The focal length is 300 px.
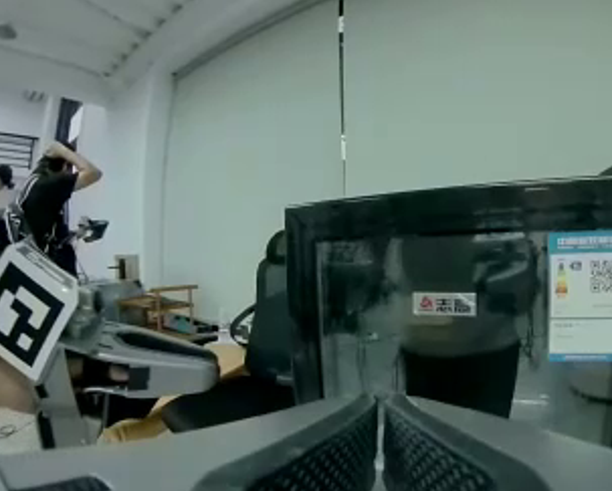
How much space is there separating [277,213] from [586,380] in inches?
68.45

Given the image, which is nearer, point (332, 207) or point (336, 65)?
point (332, 207)

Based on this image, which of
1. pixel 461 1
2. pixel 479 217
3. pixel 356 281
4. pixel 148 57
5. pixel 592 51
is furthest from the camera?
pixel 148 57

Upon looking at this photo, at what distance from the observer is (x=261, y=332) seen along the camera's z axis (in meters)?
1.48

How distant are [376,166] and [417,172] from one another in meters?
0.21

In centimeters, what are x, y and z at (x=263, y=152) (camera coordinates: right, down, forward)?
(-27.6, -57.6, 190.5)

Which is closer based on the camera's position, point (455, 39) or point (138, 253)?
point (455, 39)

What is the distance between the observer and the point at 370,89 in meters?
1.46

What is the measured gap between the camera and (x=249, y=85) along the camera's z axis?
200.9 cm

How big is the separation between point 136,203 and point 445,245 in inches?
111.65

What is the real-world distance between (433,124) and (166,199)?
221.9 centimetres

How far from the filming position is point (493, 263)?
0.22 metres

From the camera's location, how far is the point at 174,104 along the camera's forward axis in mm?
2613

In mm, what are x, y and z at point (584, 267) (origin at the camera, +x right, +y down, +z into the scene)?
(213, 18, 172)

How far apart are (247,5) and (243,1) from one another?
39 mm

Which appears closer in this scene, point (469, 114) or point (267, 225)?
point (469, 114)

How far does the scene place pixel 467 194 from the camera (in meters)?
0.23

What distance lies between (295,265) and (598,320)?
12.01 inches

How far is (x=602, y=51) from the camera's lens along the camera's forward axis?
761mm

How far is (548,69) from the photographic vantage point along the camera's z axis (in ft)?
3.04

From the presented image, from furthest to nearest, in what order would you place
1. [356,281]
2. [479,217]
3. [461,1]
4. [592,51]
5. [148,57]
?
[148,57]
[461,1]
[592,51]
[356,281]
[479,217]

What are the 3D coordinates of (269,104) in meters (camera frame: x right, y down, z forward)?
(-0.258, -0.893, 1.885)

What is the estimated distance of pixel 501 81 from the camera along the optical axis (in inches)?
41.71
